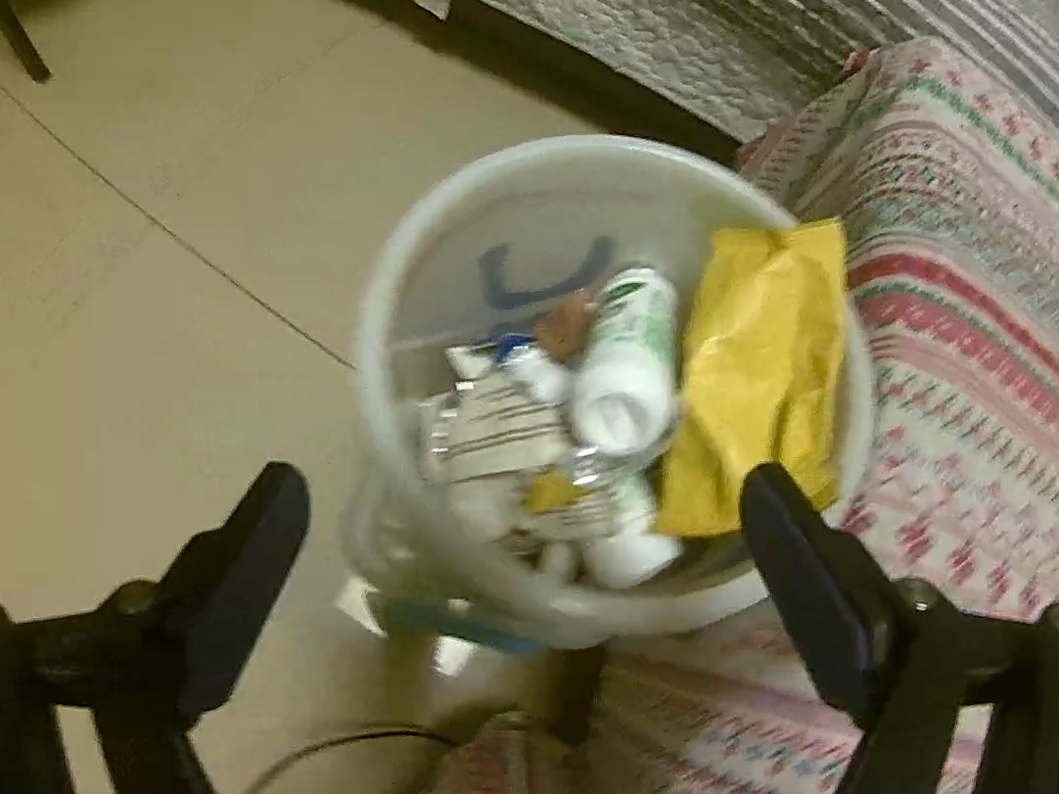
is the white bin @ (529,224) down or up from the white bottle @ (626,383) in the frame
up
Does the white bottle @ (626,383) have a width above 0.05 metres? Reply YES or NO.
NO
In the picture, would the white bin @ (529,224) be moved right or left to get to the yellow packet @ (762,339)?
right
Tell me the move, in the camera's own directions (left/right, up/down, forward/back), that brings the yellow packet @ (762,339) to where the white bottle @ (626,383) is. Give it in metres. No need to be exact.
left: 0.05 metres, then down: 0.01 metres, then back: 0.00 metres
